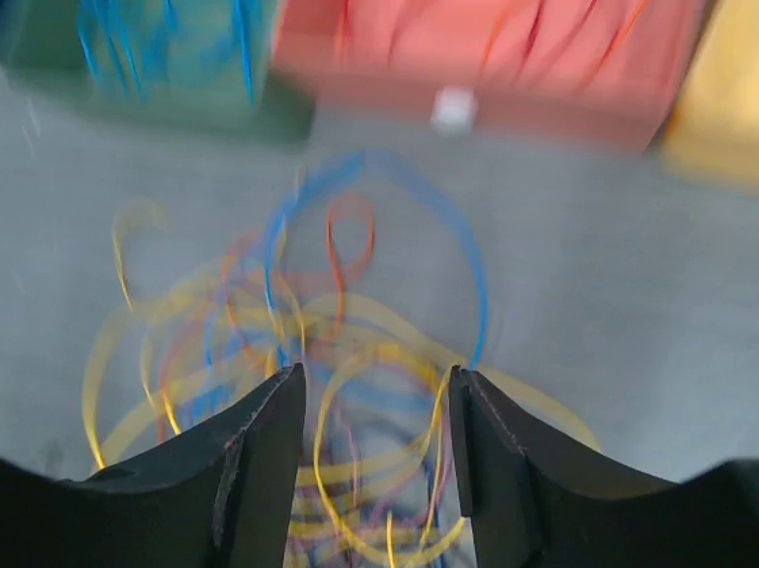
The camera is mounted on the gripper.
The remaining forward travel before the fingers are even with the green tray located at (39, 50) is 25.8 centimetres.
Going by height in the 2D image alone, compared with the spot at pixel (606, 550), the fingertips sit higher.
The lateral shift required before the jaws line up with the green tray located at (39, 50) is 21.8 centimetres left.
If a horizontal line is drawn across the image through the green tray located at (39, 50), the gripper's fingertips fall below it.
